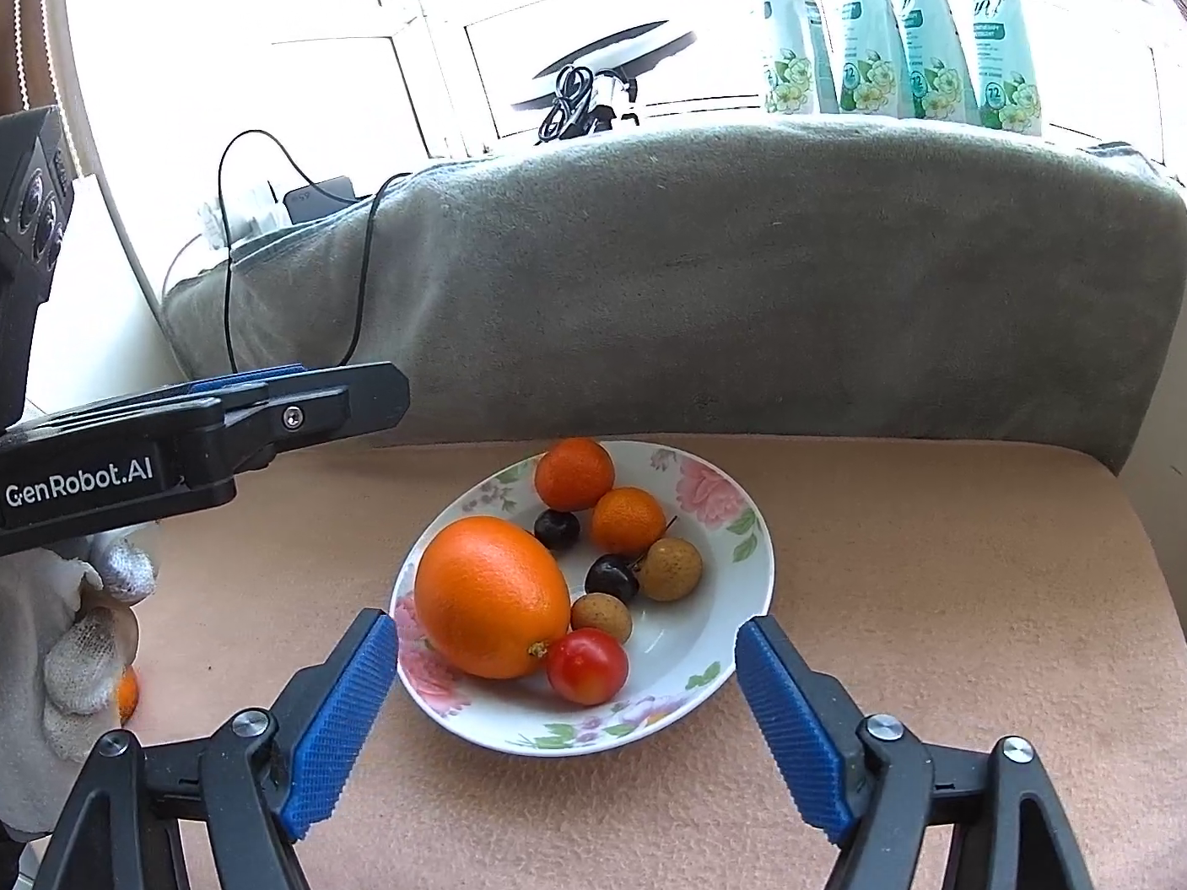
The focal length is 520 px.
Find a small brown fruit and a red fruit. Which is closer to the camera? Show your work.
Small brown fruit: pixel (598, 610), depth ≈ 21.5 cm
Red fruit: pixel (584, 666), depth ≈ 18.6 cm
Compare the depths: 18.6 < 21.5
Answer: red fruit
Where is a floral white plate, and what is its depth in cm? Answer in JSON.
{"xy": [682, 644], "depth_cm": 20.6}
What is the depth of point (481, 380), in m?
0.300
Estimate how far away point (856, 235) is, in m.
0.192
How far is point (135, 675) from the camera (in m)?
0.275
